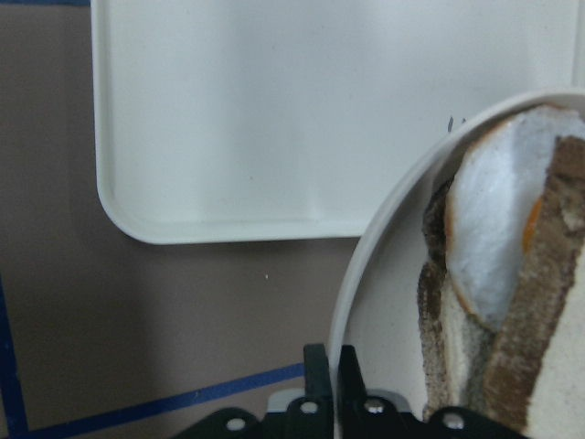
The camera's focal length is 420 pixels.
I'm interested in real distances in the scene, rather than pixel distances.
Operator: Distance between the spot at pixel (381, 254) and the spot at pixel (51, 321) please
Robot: ~7.4 in
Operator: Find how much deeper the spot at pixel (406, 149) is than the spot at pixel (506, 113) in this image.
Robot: ~5.4 in
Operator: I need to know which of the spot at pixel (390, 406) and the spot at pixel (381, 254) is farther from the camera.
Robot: The spot at pixel (381, 254)
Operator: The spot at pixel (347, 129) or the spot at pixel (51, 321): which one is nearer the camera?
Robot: The spot at pixel (51, 321)
